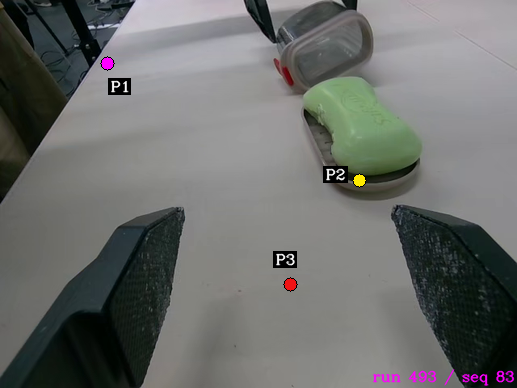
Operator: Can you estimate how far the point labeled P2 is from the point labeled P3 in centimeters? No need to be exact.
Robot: 7 cm.
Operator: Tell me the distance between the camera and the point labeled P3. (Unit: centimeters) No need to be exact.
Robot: 13 cm.
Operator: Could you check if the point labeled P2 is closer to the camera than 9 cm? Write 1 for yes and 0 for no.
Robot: 0
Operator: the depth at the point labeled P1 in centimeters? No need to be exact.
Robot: 35 cm.
